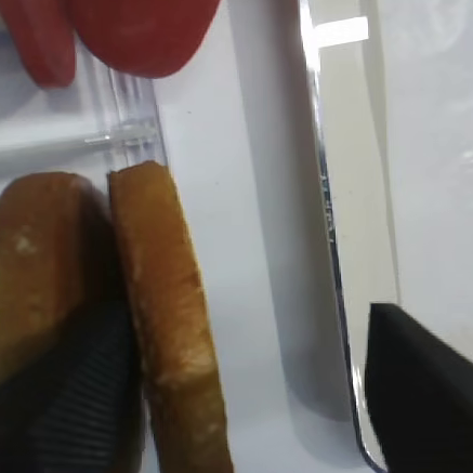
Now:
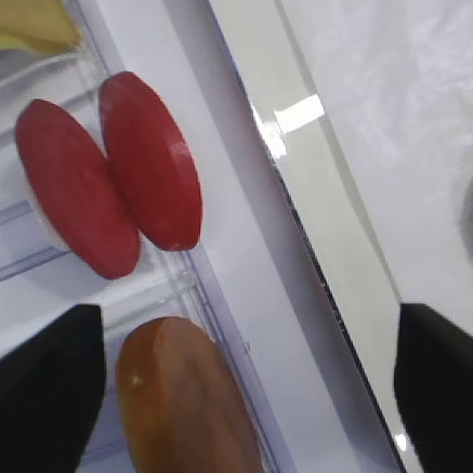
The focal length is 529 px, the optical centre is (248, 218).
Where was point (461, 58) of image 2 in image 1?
out of view
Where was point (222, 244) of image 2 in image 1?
[187, 101]
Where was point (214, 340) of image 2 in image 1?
hidden
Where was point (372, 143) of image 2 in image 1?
[413, 19]
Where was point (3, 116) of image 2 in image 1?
out of view
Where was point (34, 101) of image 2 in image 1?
out of view
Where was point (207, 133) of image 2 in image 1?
out of view
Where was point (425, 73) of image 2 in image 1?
out of view
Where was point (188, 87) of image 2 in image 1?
out of view
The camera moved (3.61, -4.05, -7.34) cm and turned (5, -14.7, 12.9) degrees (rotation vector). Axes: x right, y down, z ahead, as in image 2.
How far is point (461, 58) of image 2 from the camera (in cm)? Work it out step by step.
Match in image 1: out of view, so can't triangulate
Estimated depth ≈ 25.8 cm
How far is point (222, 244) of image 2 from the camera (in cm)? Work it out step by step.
Match in image 1: (187, 101)
Lens distortion: small
Corrected for the turn = (187, 101) rotated by (-5, 14.7, -12.9) degrees = (303, 150)
Parallax in y = 150 - 244 = -94 px
Pixels from centre = 150 - 218 = -68 px
Depth = (focal length * move down - pixels from centre * move ahead) / parallax = (529 * (-4.05) - (-68) * (-7.34)) / (-94) = (-2142.45 - 499.12) / (-94) = -2641.57 / (-94) = 28.1 cm
